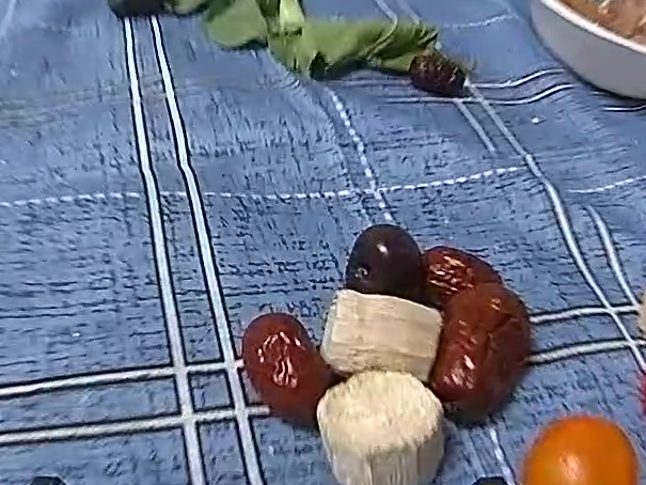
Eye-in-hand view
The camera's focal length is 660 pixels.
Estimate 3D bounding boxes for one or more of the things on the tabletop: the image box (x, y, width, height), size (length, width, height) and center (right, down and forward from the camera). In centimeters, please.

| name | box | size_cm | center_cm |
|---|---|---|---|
| beige cylindrical chunk | [320, 290, 123, 89] | [3.1, 1.8, 2.1] | [1.5, 2.9, 18.2] |

